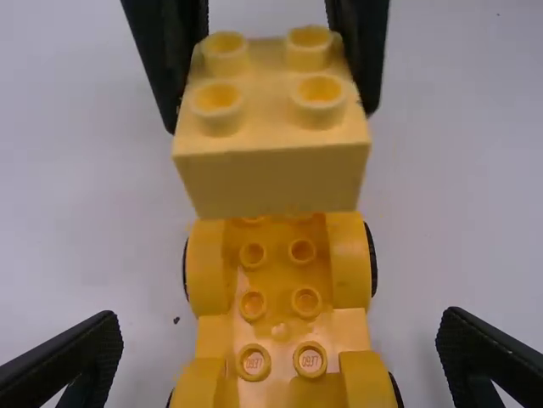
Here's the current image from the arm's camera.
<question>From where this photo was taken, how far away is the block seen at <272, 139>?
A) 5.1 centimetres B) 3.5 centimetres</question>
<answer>A</answer>
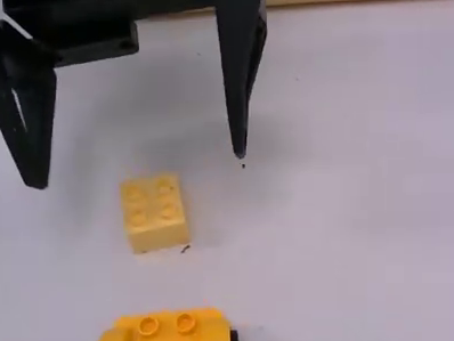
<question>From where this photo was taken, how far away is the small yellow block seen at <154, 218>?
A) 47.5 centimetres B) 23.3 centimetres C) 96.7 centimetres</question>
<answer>B</answer>
